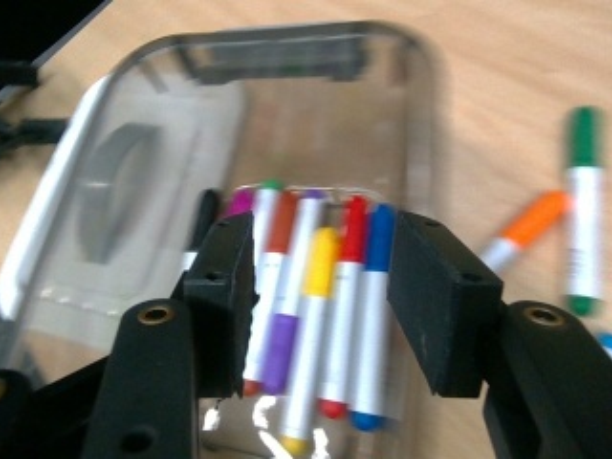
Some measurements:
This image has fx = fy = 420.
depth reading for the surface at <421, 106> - 16.6 cm
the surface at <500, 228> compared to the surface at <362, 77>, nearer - the surface at <362, 77>
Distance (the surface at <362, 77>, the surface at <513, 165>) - 13.9 cm
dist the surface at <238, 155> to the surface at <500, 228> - 19.6 cm
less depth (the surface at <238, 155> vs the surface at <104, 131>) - the surface at <104, 131>
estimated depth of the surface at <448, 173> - 29.0 cm
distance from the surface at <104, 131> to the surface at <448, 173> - 21.7 cm
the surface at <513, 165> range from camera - 28.4 cm
